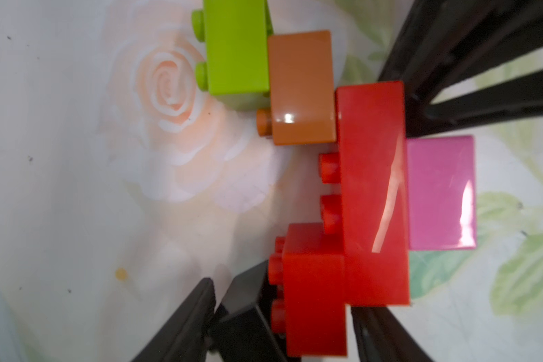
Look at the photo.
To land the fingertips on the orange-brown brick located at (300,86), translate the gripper 0.005 m right, 0.074 m up and 0.015 m forward.
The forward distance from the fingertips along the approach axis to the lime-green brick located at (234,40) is 0.025 m.
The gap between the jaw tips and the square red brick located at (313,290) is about 0.029 m.
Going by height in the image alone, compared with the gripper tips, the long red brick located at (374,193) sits higher.
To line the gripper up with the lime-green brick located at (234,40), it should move 0.017 m left and 0.087 m up.
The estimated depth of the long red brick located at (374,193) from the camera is 0.071 m.
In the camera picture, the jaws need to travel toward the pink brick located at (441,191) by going up.
